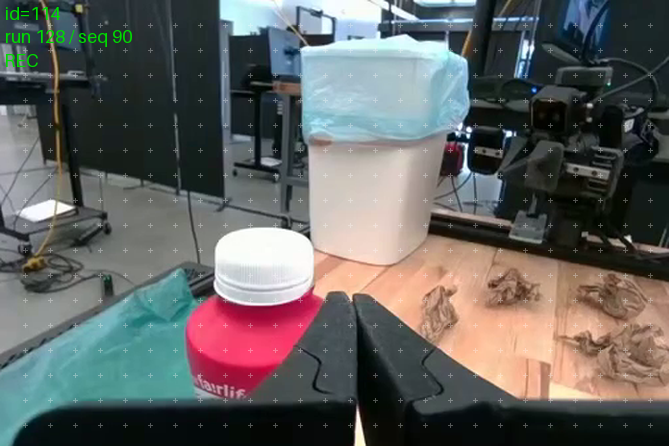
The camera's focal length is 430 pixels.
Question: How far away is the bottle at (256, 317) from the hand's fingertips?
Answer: 2.6 in

